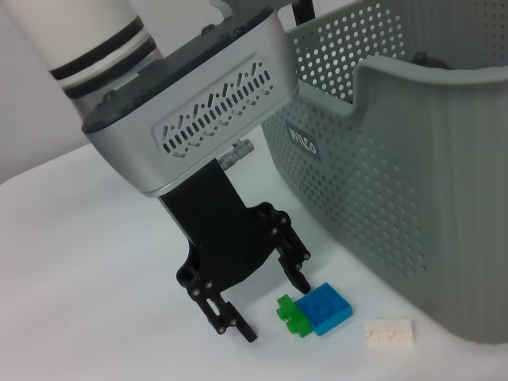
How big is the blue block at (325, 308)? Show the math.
Physical size: about 3.1 cm
Endpoints: (313, 290), (336, 325)
Size in pixels = sqrt((336 - 313)^2 + (325 - 290)^2) = 42 px
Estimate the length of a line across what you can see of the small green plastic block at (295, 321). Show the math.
Physical size: about 3.4 cm
Endpoints: (279, 299), (306, 335)
Size in pixels = sqrt((306 - 279)^2 + (335 - 299)^2) = 45 px
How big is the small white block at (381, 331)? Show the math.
Physical size: about 3.0 cm
Endpoints: (364, 331), (412, 331)
Size in pixels = 412 - 364 = 48 px
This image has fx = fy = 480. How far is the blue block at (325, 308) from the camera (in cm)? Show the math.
Depth = focal length * physical size / size in pixels = 480 * 3.1 / 42 = 35.4 cm
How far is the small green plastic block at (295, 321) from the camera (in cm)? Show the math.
Depth = focal length * physical size / size in pixels = 480 * 3.4 / 45 = 36.3 cm
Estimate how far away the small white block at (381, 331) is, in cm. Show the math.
Depth = focal length * physical size / size in pixels = 480 * 3.0 / 48 = 30.0 cm
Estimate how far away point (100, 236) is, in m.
0.54
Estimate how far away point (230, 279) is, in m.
0.31
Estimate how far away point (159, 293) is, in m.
0.43
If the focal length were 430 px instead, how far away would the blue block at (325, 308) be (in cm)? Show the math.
Depth = focal length * physical size / size in pixels = 430 * 3.1 / 42 = 31.7 cm
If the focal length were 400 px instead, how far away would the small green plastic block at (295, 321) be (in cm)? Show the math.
Depth = focal length * physical size / size in pixels = 400 * 3.4 / 45 = 30.2 cm
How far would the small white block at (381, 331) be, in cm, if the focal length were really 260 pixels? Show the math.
Depth = focal length * physical size / size in pixels = 260 * 3.0 / 48 = 16.2 cm
